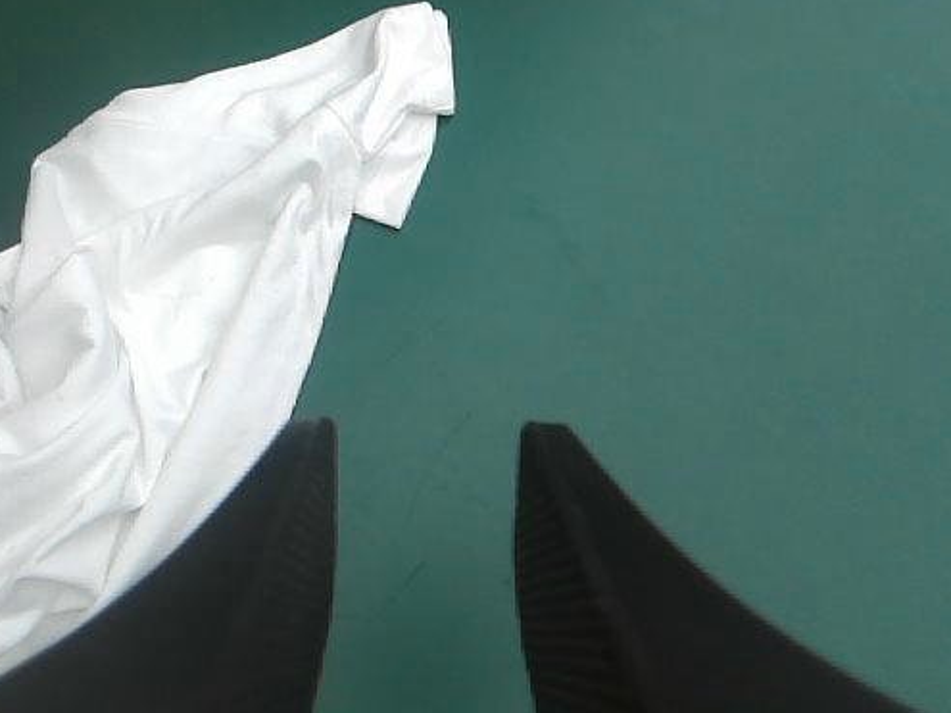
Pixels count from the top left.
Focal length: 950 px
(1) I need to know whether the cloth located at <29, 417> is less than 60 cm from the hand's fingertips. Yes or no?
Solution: yes
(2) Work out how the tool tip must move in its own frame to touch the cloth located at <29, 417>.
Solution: 15.3 cm left, 12.5 cm down, 22.3 cm forward
